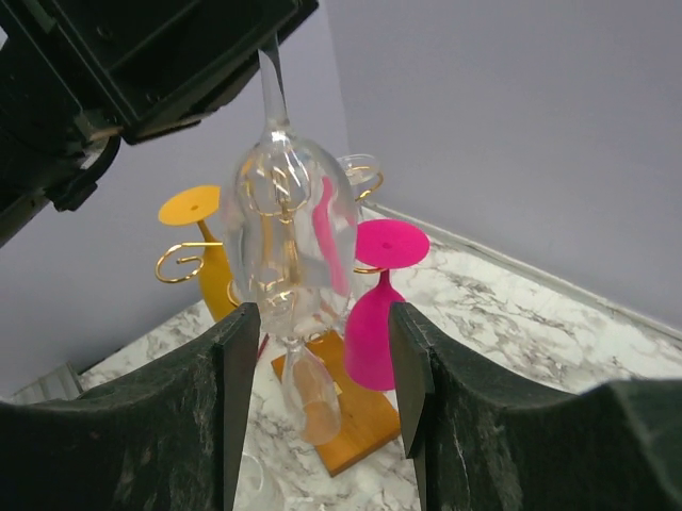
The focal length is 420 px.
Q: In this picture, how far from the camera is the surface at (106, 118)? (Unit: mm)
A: Estimated at 172 mm.
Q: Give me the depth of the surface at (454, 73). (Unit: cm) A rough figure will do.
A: Approximately 71 cm.
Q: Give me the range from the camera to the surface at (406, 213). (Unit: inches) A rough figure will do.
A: About 39 in from the camera.
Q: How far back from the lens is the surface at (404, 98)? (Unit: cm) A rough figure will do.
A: Approximately 83 cm.
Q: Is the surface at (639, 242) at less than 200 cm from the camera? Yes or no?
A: Yes.
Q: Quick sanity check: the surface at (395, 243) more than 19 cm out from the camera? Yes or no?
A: Yes.
